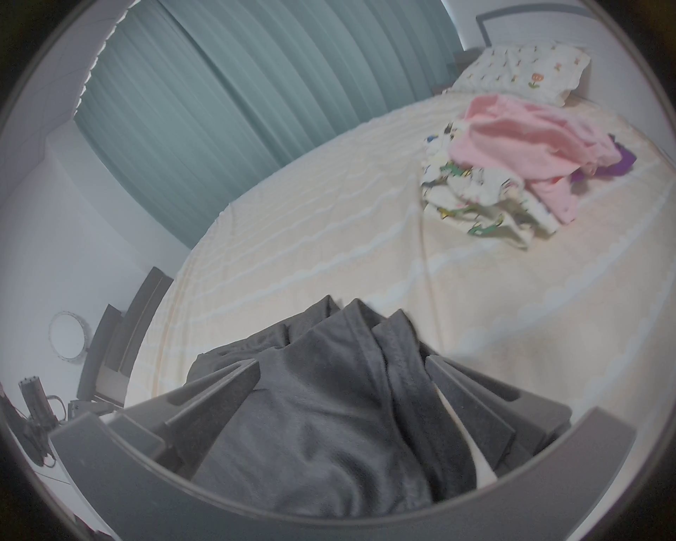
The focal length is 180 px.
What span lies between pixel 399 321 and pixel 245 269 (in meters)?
0.328

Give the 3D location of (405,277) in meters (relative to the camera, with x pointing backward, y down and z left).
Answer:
(-0.167, 0.006, -0.064)

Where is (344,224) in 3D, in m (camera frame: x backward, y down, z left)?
(-0.274, -0.071, -0.010)

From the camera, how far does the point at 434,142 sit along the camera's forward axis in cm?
25.4

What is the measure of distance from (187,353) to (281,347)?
0.290 m

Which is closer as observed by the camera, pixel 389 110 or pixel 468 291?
pixel 468 291

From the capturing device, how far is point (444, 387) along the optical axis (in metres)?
0.072

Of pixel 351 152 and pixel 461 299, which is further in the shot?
pixel 351 152

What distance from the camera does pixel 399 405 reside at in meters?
0.097

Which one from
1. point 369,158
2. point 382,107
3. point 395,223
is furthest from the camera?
point 382,107

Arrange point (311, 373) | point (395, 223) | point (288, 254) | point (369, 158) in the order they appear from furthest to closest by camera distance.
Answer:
1. point (369, 158)
2. point (288, 254)
3. point (395, 223)
4. point (311, 373)

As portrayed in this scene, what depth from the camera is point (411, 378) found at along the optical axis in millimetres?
103

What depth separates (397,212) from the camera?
225 mm

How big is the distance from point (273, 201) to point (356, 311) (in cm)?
54.4

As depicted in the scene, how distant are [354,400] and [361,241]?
177mm

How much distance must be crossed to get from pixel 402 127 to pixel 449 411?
69.2cm

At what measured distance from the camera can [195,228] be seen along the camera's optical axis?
1742 mm

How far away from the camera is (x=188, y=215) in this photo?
63.09 inches

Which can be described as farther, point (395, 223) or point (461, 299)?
point (395, 223)

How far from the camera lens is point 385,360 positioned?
120mm

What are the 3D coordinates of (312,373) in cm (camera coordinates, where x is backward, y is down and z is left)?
(-13.6, 8.3, 2.0)

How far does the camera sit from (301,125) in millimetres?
1067

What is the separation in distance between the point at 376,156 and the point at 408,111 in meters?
0.516
